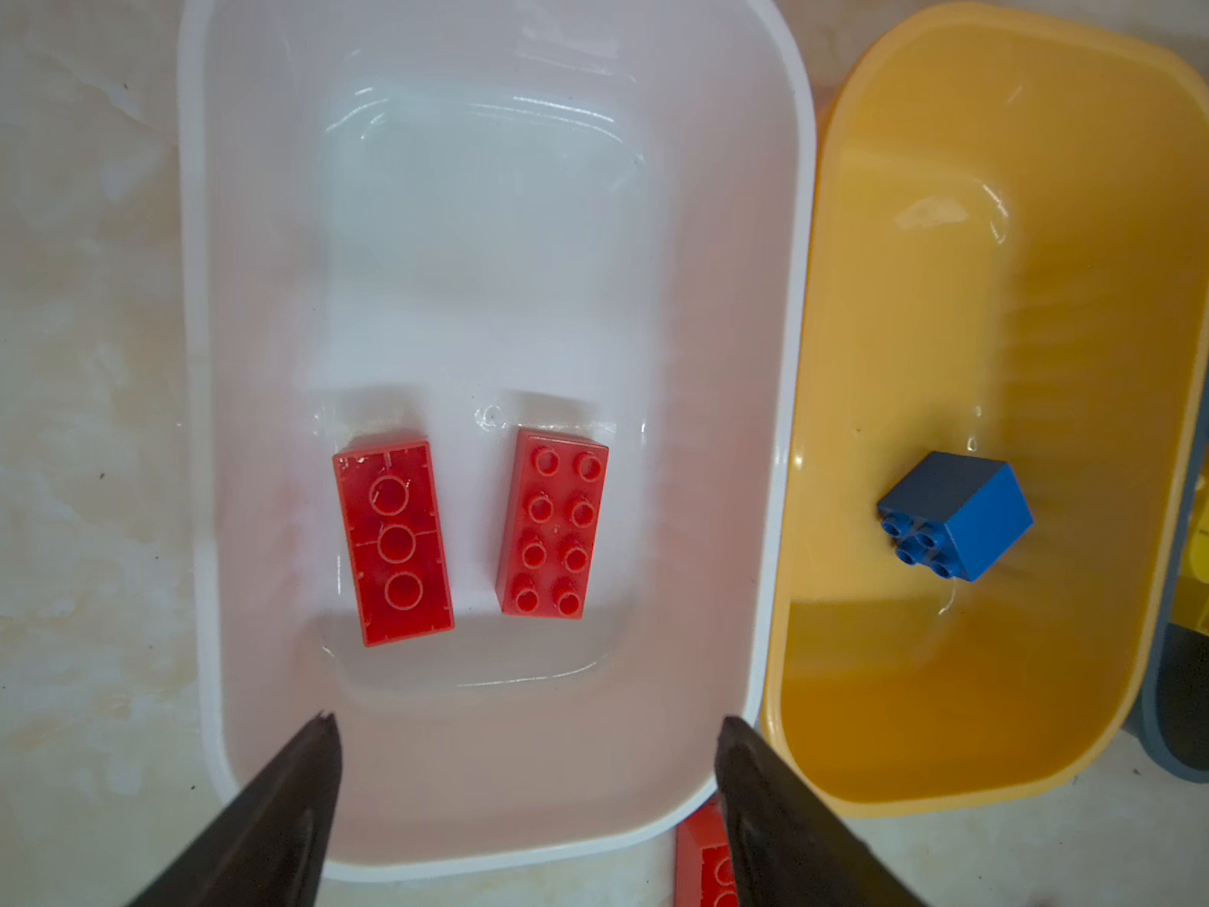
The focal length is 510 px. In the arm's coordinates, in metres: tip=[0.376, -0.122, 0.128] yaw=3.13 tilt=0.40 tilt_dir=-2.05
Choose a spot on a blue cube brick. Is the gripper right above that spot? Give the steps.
Blue cube brick: pixel (952, 513)
Going straight down, the gripper lands at: (469, 551)
Offset right in the picture ≈ 0.194 m
Offset up in the picture ≈ 0.013 m
Picture right, in the arm's axes = (cos(yaw), sin(yaw)) = (cos(3.13), sin(3.13)) = (-1.000, 0.012)
Picture up, in the arm's axes = (-sin(yaw), cos(yaw)) = (-0.012, -1.000)
Move = offset right × picture right + offset up × picture up = 0.194 × (-1.000, 0.012) + 0.013 × (-0.012, -1.000) = (-0.194, -0.011) m
Goal = tip + move = (0.376, -0.122) + (-0.194, -0.011) = (0.182, -0.133) m
Length of the move = √((-0.194)² + (-0.011)²) = 0.194 m
Lined up (within 0.02 m)? 0.194 ≥ 0.02, so no
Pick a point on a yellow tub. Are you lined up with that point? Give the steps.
Yellow tub: pixel (1029, 182)
Going straight down, the gripper lands at: (469, 551)
Offset right in the picture ≈ 0.233 m
Offset up in the picture ≈ 0.140 m
Picture right, in the arm's axes = (cos(yaw), sin(yaw)) = (cos(3.13), sin(3.13)) = (-1.000, 0.012)
Picture up, in the arm's axes = (-sin(yaw), cos(yaw)) = (-0.012, -1.000)
Move = offset right × picture right + offset up × picture up = 0.233 × (-1.000, 0.012) + 0.140 × (-0.012, -1.000) = (-0.235, -0.137) m
Goal = tip + move = (0.376, -0.122) + (-0.235, -0.137) = (0.141, -0.259) m
Length of the move = √((-0.235)² + (-0.137)²) = 0.272 m
Lined up (within 0.02 m)? 0.272 ≥ 0.02, so no
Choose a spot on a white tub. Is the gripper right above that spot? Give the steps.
White tub: pixel (500, 198)
Going straight down, the gripper lands at: (469, 551)
Offset right in the picture ≈ 0.013 m
Offset up in the picture ≈ 0.126 m
Picture right, in the arm's axes = (cos(yaw), sin(yaw)) = (cos(3.13), sin(3.13)) = (-1.000, 0.012)
Picture up, in the arm's axes = (-sin(yaw), cos(yaw)) = (-0.012, -1.000)
Move = offset right × picture right + offset up × picture up = 0.013 × (-1.000, 0.012) + 0.126 × (-0.012, -1.000) = (-0.015, -0.126) m
Goal = tip + move = (0.376, -0.122) + (-0.015, -0.126) = (0.361, -0.248) m
Length of the move = √((-0.015)² + (-0.126)²) = 0.127 m
Lined up (within 0.02 m)? 0.127 ≥ 0.02, so no
